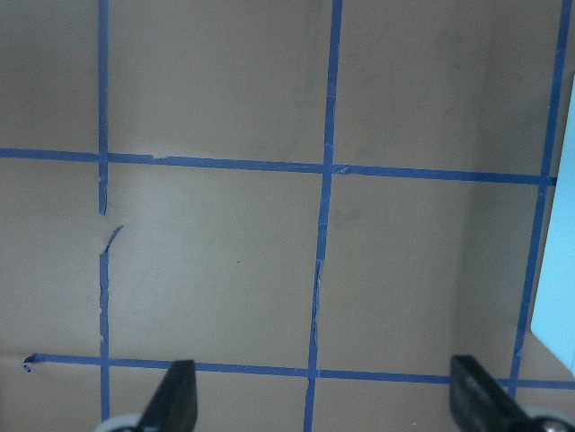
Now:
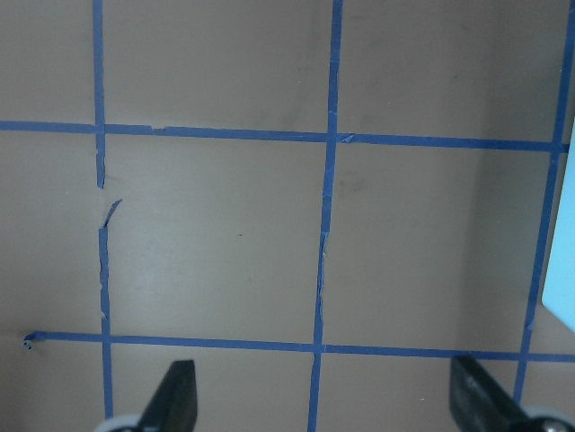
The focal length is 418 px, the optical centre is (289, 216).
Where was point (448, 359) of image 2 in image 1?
[440, 384]
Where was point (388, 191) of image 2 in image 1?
[382, 220]
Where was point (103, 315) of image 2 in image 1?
[102, 338]
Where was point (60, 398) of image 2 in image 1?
[58, 420]
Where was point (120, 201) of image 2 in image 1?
[121, 227]
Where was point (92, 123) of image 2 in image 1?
[96, 152]
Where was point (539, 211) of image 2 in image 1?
[528, 242]
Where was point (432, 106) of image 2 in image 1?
[425, 140]
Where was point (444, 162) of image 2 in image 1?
[436, 193]
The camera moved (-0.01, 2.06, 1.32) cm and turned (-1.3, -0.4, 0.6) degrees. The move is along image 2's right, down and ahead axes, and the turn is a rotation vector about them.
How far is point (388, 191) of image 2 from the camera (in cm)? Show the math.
In image 1: (382, 220)
Lens distortion: small
Corrected for the turn = (382, 220) rotated by (1.3, 0.4, -0.6) degrees = (385, 210)
Shift in y = 210 - 191 = 19 px
Pixels from centre = 210 - 216 = -6 px
Depth = (focal length × move down - pixels from centre × move ahead) / shift = (418 × 2.06 - (-6) × 1.32) / 19 = (861.08 - (-7.92)) / 19 = 869 / 19 = 45.7 cm
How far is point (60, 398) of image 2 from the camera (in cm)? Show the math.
In image 1: (58, 420)
Lens distortion: small
Corrected for the turn = (58, 420) rotated by (1.3, 0.4, -0.6) degrees = (66, 410)
Shift in y = 410 - 398 = 12 px
Pixels from centre = 410 - 216 = 194 px
Depth = (focal length × move down - pixels from centre × move ahead) / shift = (418 × 2.06 - 194 × 1.32) / 12 = (861.08 - 256.08) / 12 = 605 / 12 = 50.4 cm
